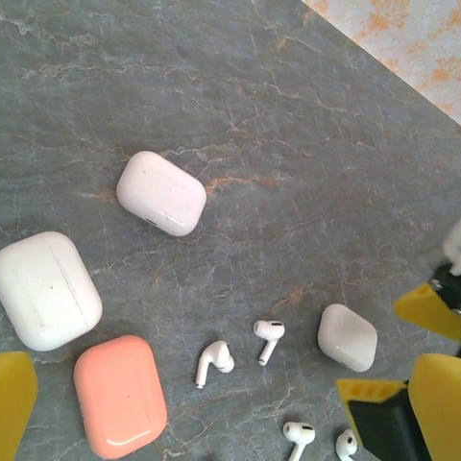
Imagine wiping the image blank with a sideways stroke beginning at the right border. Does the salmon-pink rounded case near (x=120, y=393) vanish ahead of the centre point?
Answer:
no
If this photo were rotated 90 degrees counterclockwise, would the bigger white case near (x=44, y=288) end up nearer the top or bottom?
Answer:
bottom
